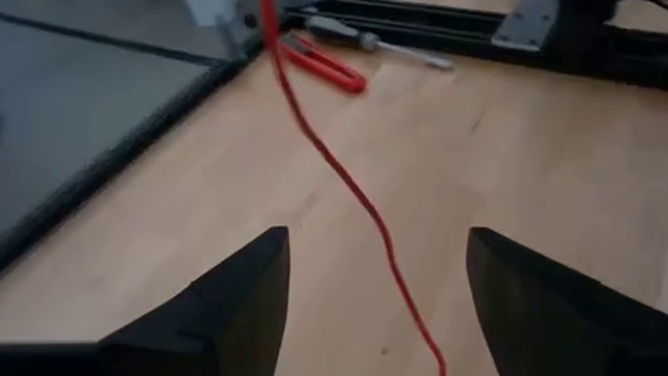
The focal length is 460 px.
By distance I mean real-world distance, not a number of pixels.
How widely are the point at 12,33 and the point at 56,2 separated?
416 mm

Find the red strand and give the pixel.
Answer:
[351, 189]

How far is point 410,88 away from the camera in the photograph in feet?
1.632

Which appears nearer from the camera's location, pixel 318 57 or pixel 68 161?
pixel 318 57

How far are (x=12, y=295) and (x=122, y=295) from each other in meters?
0.102

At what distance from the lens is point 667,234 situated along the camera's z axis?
329mm

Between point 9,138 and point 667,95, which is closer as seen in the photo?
point 667,95

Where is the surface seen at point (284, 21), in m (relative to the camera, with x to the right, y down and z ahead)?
(-0.068, -0.228, 0.624)

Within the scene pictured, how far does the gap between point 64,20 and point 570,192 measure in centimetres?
330.7

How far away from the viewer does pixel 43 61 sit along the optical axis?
250.6 cm

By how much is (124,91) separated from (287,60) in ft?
6.035

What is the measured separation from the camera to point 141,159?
1.595 feet

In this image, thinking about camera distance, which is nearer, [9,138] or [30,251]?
[30,251]

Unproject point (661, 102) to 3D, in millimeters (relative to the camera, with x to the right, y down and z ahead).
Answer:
(309, -80, 423)

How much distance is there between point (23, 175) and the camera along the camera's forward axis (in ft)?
5.952

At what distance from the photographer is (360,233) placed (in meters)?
0.374

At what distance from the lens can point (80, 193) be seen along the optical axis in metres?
0.445

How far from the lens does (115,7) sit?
288.0 cm
